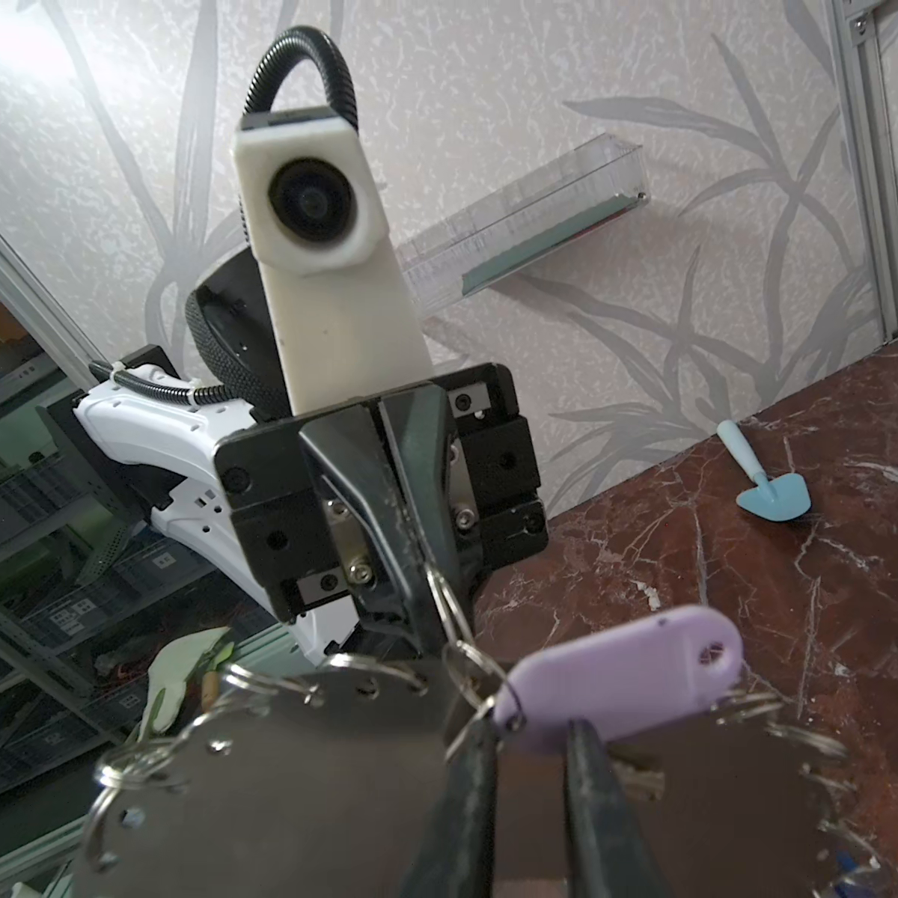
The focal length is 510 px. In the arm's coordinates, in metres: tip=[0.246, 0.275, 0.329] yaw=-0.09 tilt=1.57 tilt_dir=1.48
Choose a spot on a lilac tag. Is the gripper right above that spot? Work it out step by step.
Lilac tag: at (649, 671)
Going straight down, the gripper lands at: (518, 742)
Offset right in the picture ≈ 0.028 m
Offset up in the picture ≈ 0.005 m
Picture right, in the arm's axes = (cos(yaw), sin(yaw)) = (cos(-0.09), sin(-0.09)) = (0.996, -0.090)
Picture up, in the arm's axes = (-sin(yaw), cos(yaw)) = (0.090, 0.996)
Move = offset right * picture right + offset up * picture up = 0.028 * (0.996, -0.090) + 0.005 * (0.090, 0.996) = (0.028, 0.002) m
New position = tip + move = (0.246, 0.275) + (0.028, 0.002) = (0.274, 0.277) m
Distance to move = sqrt(0.028^2 + 0.002^2) = 0.028 m
Lined up (within 0.02 m)? 0.028 >= 0.02, so no
